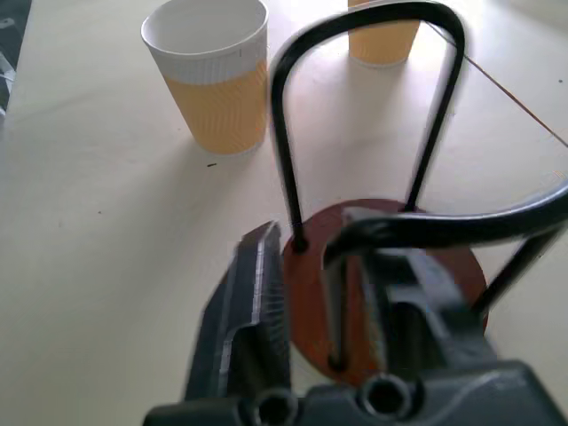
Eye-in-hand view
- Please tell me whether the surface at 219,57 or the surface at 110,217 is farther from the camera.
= surface at 110,217
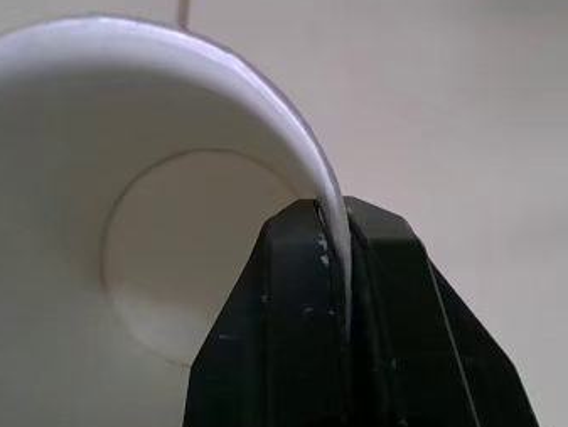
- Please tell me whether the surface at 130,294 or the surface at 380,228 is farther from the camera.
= surface at 130,294
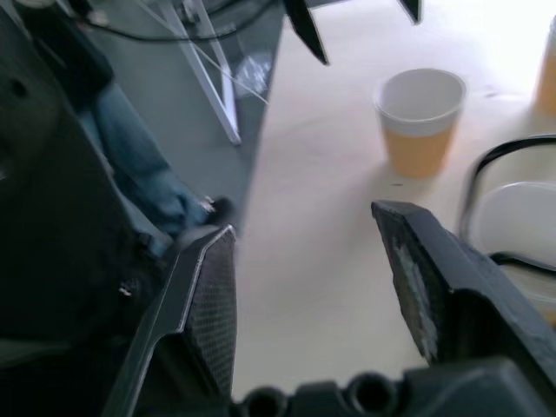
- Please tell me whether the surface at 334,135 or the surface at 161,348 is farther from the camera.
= surface at 334,135
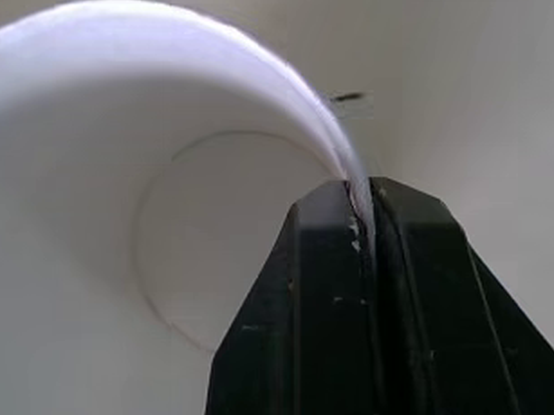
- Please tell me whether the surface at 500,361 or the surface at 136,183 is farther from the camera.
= surface at 136,183
